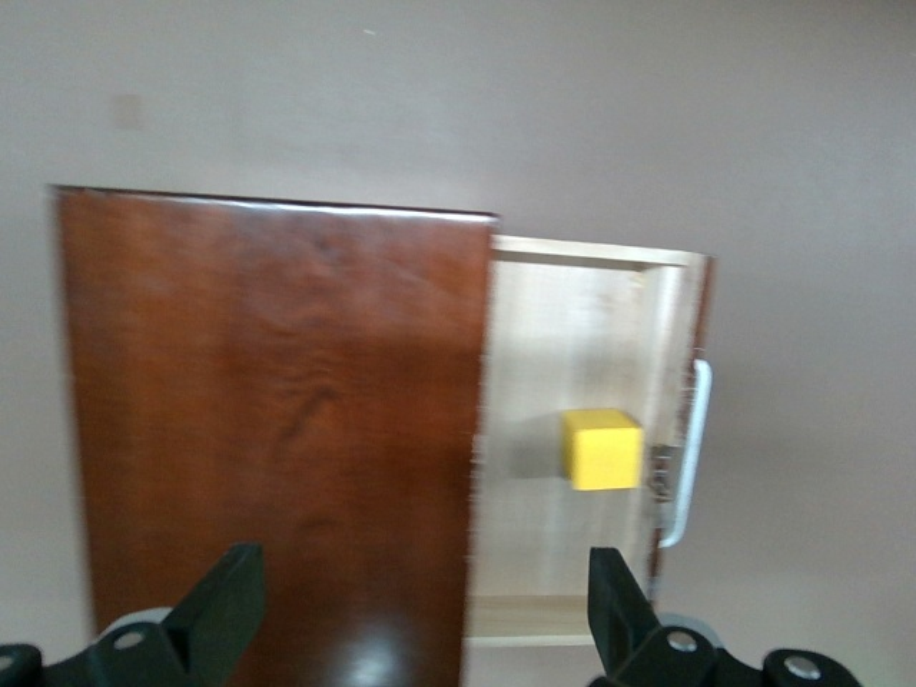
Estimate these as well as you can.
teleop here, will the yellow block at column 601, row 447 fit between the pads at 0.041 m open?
no

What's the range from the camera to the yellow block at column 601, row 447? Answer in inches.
approximately 16.6 in

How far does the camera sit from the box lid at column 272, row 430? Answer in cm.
approximately 35.1 cm

